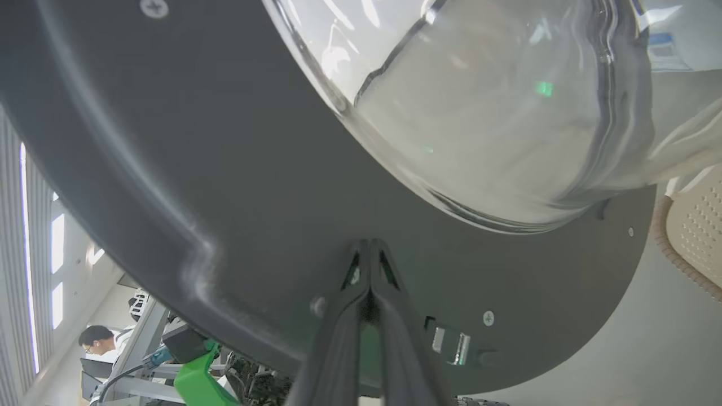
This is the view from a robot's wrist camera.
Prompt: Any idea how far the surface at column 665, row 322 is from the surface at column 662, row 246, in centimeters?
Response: 11 centimeters

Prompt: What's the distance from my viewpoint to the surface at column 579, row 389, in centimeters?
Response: 40 centimeters

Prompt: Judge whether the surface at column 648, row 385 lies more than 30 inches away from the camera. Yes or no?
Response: no

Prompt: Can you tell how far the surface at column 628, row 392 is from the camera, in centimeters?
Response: 36 centimeters

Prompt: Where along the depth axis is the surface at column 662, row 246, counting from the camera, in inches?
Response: 15 inches

